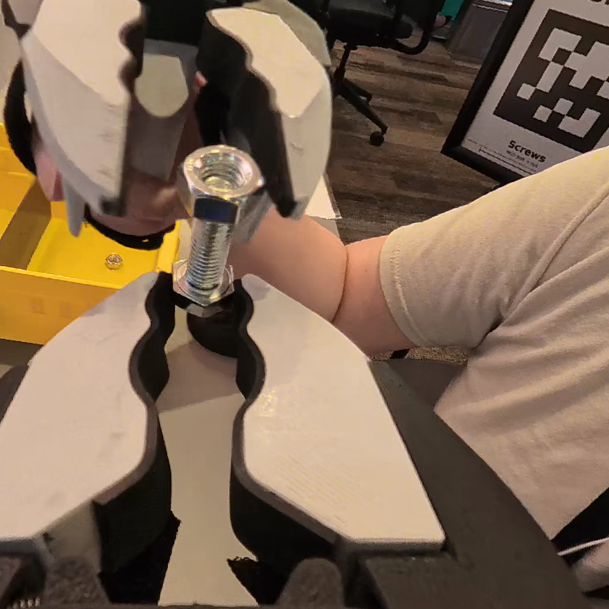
Query: does pixel column 601, row 186 sit further than 6.7 inches away from the lens
Answer in JSON.
Result: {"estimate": true}
Query: Work out how far the silver bolt at pixel column 208, row 252 is from the camera's viewpoint. [inches] Answer in JSON.
Result: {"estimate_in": 4.3}
Query: Compute the depth of the small nut at pixel column 112, row 261 in camera coordinates. [inches] Answer in JSON.
Result: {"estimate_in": 19.2}
Query: From the camera, how far is the hex nut at pixel column 222, row 185? [inches] Answer in JSON.
Result: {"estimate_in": 3.8}
Query: Work out how far pixel column 250, row 413 is from the camera's viewpoint. [inches] Answer in JSON.
Result: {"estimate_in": 3.2}
Query: Identify whichever of pixel column 417, row 335 and pixel column 53, row 411 lies farther from the camera. Answer in JSON.
Result: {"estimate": "pixel column 417, row 335"}
